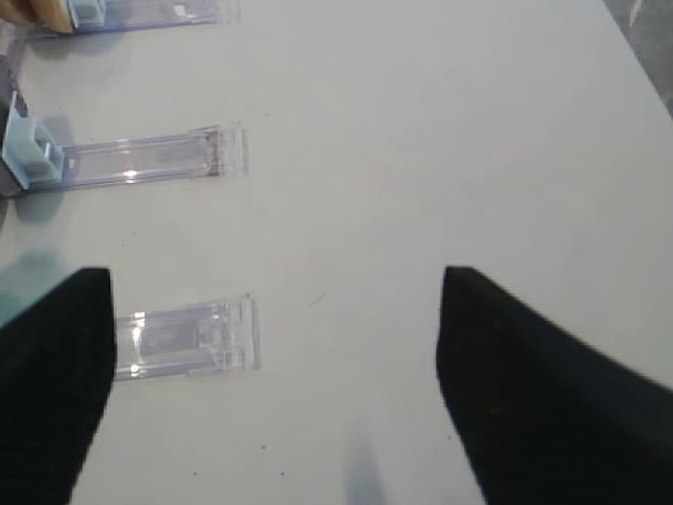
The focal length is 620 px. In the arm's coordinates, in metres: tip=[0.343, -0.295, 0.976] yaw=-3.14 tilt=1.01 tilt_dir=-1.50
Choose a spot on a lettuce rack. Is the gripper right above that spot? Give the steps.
Lettuce rack: pixel (186, 339)
Where the gripper would land: (313, 487)
Gap right in the image ≈ -0.061 m
Gap up in the image ≈ 0.067 m
Image right, in the arm's axes = (cos(yaw), sin(yaw)) = (cos(-3.14), sin(-3.14)) = (-1.000, -0.002)
Image up, in the arm's axes = (-sin(yaw), cos(yaw)) = (0.002, -1.000)
Move = gap right × image right + gap up × image up = -0.061 × (-1.000, -0.002) + 0.067 × (0.002, -1.000) = (0.061, -0.067) m
New position = tip + move = (0.343, -0.295) + (0.061, -0.067) = (0.404, -0.362) m
Distance to move = √(0.061² + (-0.067)²) = 0.091 m
Lined up (within 0.02 m)? 0.091 ≥ 0.02, so no
